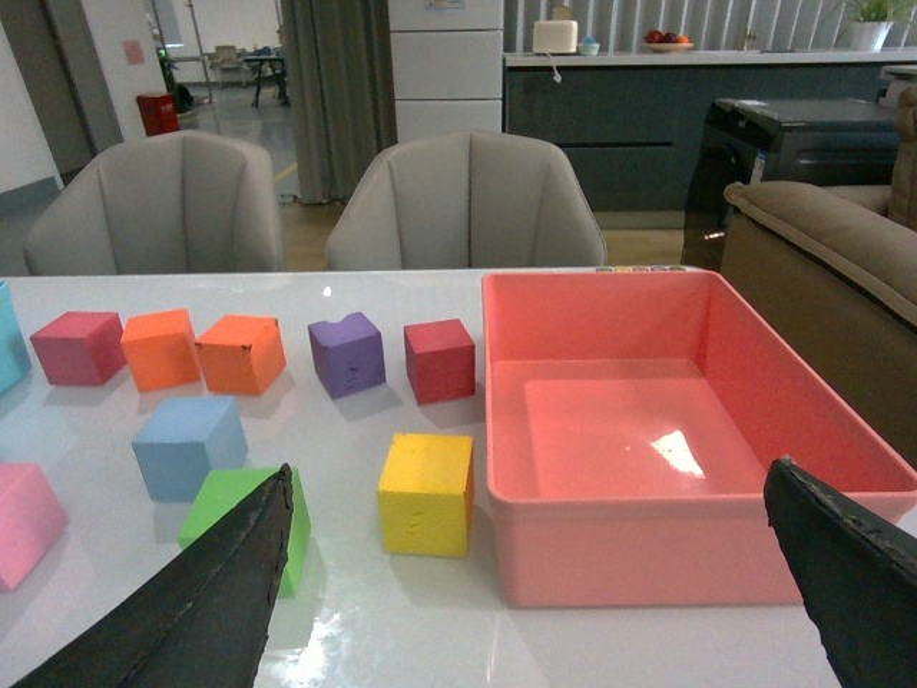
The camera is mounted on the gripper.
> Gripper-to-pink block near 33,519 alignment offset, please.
You'd go 31.3 cm left and 23.6 cm down.
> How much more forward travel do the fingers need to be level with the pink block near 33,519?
21.2 cm more.
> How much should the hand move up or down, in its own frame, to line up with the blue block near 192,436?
Move 20.3 cm down.
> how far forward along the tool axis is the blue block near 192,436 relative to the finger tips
I'd say 26.5 cm.
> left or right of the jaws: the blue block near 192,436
That's left.
